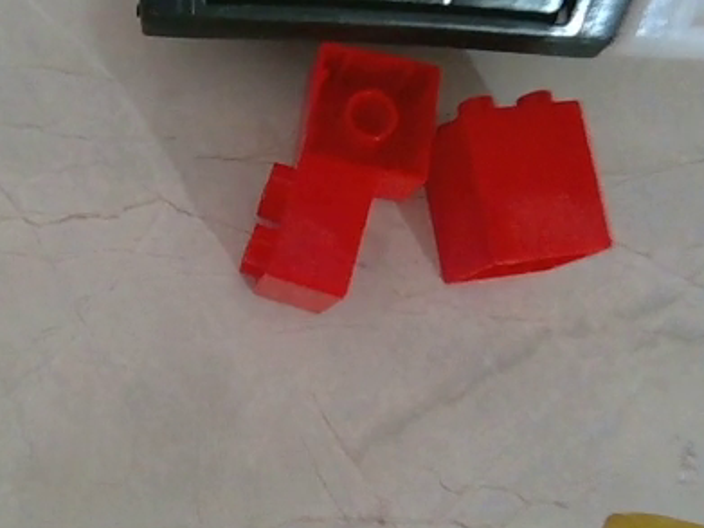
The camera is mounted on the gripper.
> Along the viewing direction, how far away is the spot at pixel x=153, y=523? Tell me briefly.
That's 17.1 cm.
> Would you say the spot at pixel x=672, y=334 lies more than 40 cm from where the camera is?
no
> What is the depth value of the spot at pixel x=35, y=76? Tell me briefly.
It's roughly 18.4 cm from the lens.
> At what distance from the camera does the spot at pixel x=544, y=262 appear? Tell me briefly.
Estimated at 18.8 cm.
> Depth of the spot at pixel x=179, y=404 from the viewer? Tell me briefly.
17.8 cm, roughly.
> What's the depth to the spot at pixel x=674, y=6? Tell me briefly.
The spot at pixel x=674, y=6 sits about 18.5 cm away.
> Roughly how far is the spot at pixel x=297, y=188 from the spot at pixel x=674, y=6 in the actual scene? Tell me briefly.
Roughly 10.3 cm.
